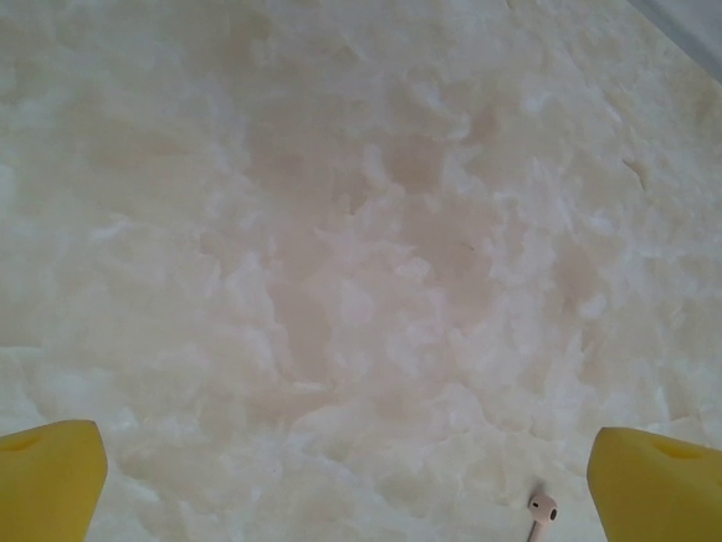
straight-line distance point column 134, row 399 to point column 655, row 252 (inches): 13.6
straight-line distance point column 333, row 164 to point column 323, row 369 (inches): 4.2
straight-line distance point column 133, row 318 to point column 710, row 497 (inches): 8.3
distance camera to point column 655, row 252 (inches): 13.8
